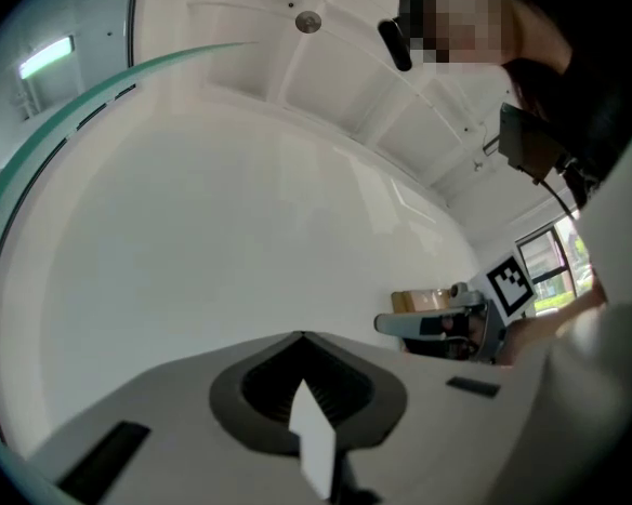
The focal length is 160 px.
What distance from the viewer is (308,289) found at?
2.420 ft

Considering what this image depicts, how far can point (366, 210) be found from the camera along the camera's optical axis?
1.188 m

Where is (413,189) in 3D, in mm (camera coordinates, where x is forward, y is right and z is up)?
(2387, 1619, 1024)

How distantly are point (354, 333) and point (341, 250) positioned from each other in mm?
445

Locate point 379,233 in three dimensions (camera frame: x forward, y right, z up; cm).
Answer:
(114.4, 45.9, 14.0)

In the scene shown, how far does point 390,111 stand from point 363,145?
62.2 centimetres

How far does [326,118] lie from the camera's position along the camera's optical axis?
6.464 ft

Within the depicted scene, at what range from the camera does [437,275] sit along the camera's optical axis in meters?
1.325

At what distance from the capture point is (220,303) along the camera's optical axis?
1.816 ft

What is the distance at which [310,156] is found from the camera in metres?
1.191

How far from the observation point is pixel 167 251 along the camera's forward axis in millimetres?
523

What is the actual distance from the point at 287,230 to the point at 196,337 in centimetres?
61.8

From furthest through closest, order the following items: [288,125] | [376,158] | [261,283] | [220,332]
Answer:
[376,158] > [288,125] > [261,283] > [220,332]

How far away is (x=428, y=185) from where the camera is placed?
8.829 feet

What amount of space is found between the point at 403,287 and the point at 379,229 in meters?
0.439

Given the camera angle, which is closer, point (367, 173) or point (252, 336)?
point (252, 336)

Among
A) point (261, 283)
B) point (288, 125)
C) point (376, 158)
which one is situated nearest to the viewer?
point (261, 283)

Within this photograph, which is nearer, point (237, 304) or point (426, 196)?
point (237, 304)

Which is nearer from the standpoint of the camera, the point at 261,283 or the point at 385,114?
the point at 261,283

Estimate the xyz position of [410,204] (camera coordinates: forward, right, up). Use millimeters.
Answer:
(1644, 1051, 522)

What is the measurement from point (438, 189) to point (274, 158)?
11.788 ft

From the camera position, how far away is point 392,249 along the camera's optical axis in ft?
3.732

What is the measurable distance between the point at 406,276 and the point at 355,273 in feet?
1.557
